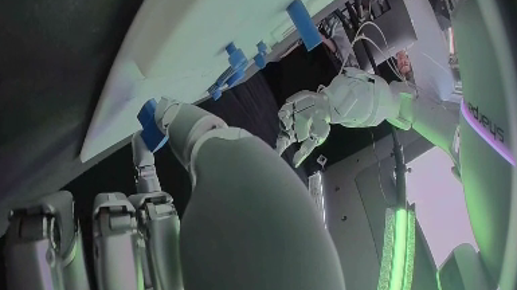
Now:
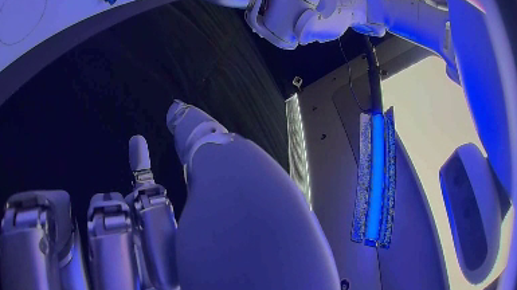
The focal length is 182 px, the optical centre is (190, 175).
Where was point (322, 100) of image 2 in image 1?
[345, 180]
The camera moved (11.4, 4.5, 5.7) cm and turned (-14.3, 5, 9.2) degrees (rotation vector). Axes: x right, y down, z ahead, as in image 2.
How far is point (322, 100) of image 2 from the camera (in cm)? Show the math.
In image 1: (345, 180)
Lens distortion: too large to triangulate
Depth by eye ≈ 201.6 cm
